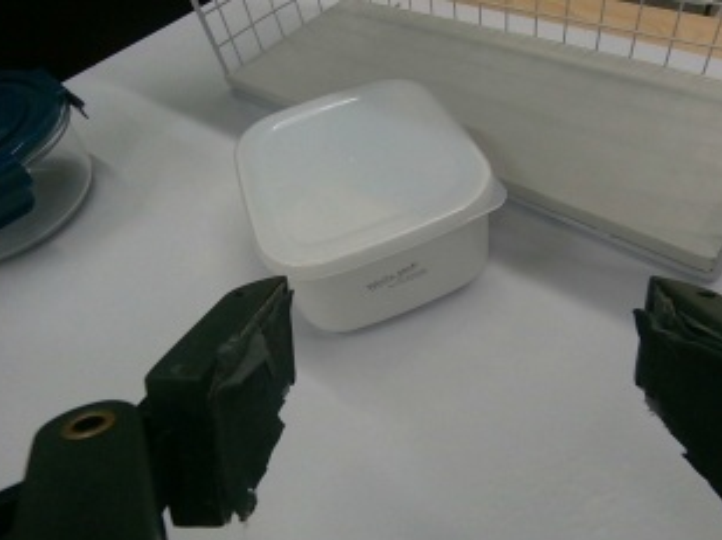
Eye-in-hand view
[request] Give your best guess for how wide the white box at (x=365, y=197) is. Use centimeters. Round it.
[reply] 11
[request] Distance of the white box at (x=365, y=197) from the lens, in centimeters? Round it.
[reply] 23
